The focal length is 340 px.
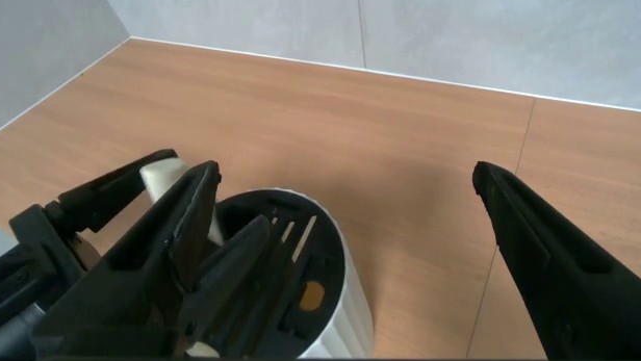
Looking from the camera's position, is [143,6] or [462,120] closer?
[462,120]

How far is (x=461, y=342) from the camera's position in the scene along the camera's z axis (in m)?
0.377

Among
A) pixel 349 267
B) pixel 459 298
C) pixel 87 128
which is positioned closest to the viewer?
pixel 349 267

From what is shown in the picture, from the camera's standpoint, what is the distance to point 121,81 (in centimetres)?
94.2

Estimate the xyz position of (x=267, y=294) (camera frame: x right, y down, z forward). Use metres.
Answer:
(-0.037, 0.080, 0.238)

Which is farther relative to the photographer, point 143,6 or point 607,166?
point 143,6

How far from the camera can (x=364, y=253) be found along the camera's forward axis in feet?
1.531

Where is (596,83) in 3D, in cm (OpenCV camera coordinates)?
(42.2, -14.8, 51.1)

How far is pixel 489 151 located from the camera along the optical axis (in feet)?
1.752

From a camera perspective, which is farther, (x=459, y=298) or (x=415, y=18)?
(x=415, y=18)

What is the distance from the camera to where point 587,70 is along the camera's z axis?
0.504 m

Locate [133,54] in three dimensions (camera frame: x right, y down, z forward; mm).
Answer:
(-572, -385, 1032)

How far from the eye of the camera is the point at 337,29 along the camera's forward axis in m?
0.669

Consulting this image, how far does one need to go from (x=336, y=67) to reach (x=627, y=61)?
50.1cm

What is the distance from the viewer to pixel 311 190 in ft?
1.819

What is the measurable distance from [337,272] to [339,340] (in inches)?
1.82

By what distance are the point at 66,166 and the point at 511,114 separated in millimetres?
898

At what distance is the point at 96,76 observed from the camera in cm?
99.3

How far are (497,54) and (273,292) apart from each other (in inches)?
20.99

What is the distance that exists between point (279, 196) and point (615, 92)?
21.70 inches

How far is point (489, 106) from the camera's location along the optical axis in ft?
1.953

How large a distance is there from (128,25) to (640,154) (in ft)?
4.092

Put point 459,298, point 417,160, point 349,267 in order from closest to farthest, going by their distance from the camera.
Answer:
point 349,267 < point 459,298 < point 417,160
